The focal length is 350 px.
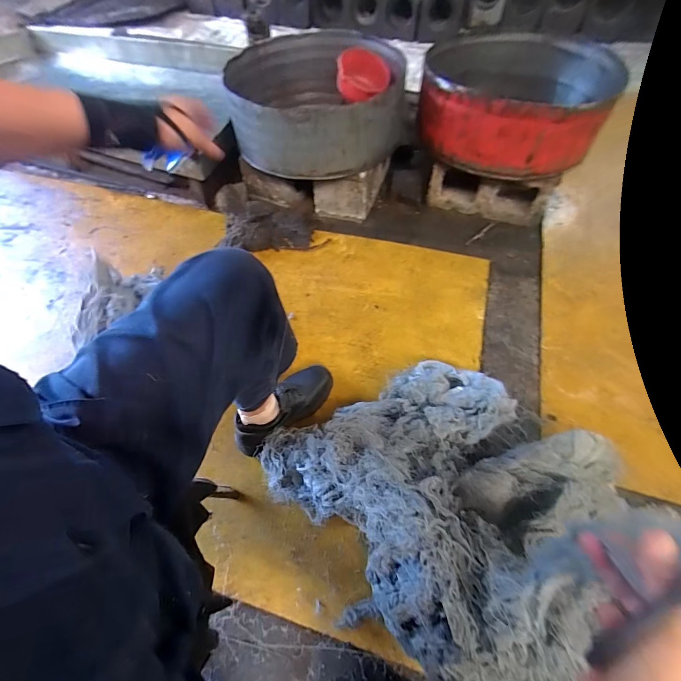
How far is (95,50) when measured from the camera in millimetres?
1728

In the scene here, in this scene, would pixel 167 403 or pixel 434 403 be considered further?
pixel 434 403

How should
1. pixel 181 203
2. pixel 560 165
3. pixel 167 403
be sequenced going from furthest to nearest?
pixel 181 203 → pixel 560 165 → pixel 167 403

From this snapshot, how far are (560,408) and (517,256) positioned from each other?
1.631 feet

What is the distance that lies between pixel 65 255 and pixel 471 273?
1.30 m

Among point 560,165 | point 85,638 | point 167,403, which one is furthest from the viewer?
point 560,165

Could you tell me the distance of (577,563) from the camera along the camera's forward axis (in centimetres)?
32.2

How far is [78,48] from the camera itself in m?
1.77

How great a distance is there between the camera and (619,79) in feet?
3.56

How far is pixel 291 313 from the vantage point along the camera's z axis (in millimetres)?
1005

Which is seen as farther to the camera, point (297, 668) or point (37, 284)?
point (37, 284)

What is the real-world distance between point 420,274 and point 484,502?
2.168 ft

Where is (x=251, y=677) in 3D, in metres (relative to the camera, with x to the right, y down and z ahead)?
(-0.151, 0.572, 0.602)

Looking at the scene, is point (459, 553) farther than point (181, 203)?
No

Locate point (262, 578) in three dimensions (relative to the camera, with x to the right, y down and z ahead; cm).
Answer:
(-14.9, 45.3, 67.4)

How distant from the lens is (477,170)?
102.5 centimetres

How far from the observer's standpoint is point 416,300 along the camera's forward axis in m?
1.02

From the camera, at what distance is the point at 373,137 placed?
996 millimetres

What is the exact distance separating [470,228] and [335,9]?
1.88 m

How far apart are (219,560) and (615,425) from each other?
2.944 feet

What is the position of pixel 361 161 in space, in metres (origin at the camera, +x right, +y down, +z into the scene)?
(0.063, -0.533, 1.054)

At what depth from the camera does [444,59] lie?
1.12 m

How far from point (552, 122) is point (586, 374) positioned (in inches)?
25.39
